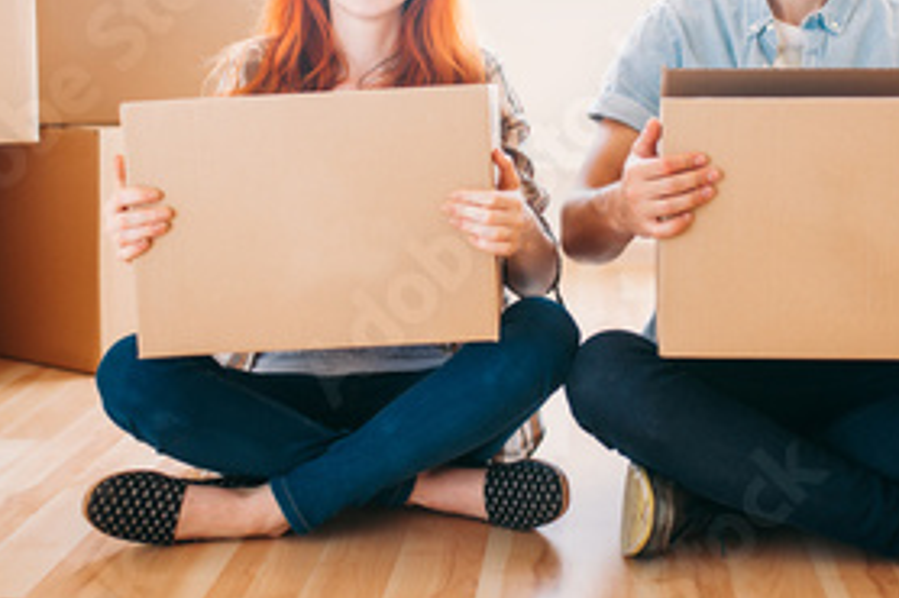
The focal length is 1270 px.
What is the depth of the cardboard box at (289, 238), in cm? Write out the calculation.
Opposite edges: (127, 183), (496, 183)
Actual size ≈ 31.2 cm
Size in the image = 496 - 127 = 369 px
Depth = focal length * actual size / size in the image = 1270 * 31.2 / 369 = 107.4 cm
